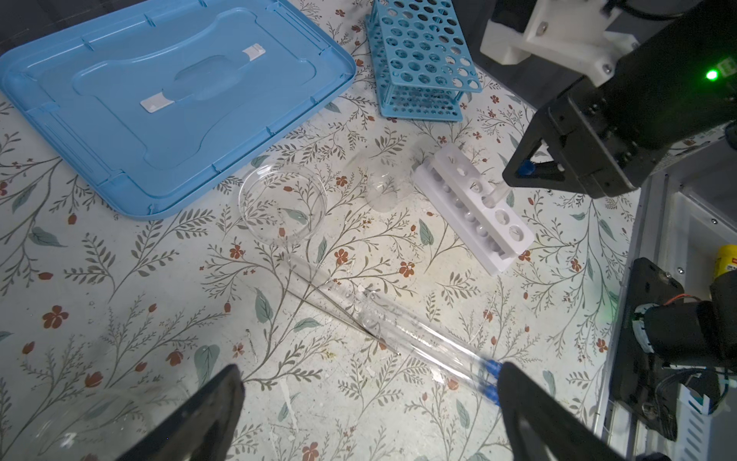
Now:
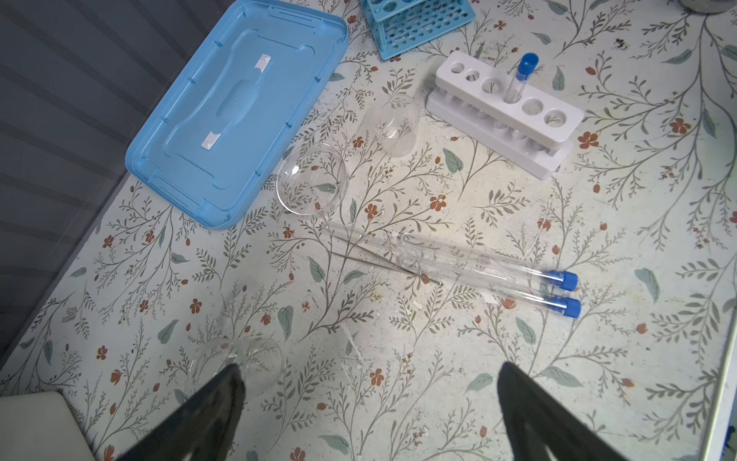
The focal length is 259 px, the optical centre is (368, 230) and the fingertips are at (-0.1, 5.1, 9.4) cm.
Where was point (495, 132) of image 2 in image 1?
[464, 222]
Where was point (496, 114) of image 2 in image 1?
[473, 209]
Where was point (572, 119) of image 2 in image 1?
[527, 238]
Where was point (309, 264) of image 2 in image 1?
[255, 298]
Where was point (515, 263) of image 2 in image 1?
[463, 346]
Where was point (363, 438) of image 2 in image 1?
out of view
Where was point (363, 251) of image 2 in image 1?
[324, 299]
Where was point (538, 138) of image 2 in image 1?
[501, 243]
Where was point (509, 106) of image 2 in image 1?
[485, 209]
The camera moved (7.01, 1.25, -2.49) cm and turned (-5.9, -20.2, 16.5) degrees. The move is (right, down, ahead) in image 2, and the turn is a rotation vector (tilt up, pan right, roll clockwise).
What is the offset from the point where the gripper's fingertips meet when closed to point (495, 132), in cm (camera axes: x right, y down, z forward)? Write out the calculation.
In image 1: (464, 222)
Lens distortion: small
Corrected for the turn = (464, 222) rotated by (5.9, 20.2, -16.5) degrees = (578, 141)
Shift in x = 578 - 495 = 83 px
Pixels from centre = 578 - 368 = 210 px
Depth = (focal length * move right - pixels from centre * move ahead) / shift = (259 * 7.01 - 210 * (-2.49)) / 83 = (1815.59 - (-522.9)) / 83 = 2338.49 / 83 = 28.2 cm
Right of the camera: about 13.8 cm
Down from the camera: about -10.0 cm
Offset = (right, down, depth) - fingertips = (13.8, -10.0, 28.2) - (-0.1, 5.1, 9.4) = (13.9, -15.1, 18.8) cm
If I closed now, would that point be between the fingertips? no
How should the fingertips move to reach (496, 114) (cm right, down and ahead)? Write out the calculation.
In image 1: (473, 209)
Lens distortion: small
Corrected for the turn = (473, 209) rotated by (5.9, 20.2, -16.5) degrees = (587, 121)
Shift in x = 587 - 496 = 91 px
Pixels from centre = 587 - 368 = 219 px
Depth = (focal length * move right - pixels from centre * move ahead) / shift = (259 * 7.01 - 219 * (-2.49)) / 91 = (1815.59 - (-545.31)) / 91 = 2360.9 / 91 = 25.9 cm
Right of the camera: about 12.8 cm
Down from the camera: about -10.8 cm
Offset = (right, down, depth) - fingertips = (12.8, -10.8, 25.9) - (-0.1, 5.1, 9.4) = (12.9, -15.9, 16.5) cm
If I closed now, would that point be between the fingertips? no
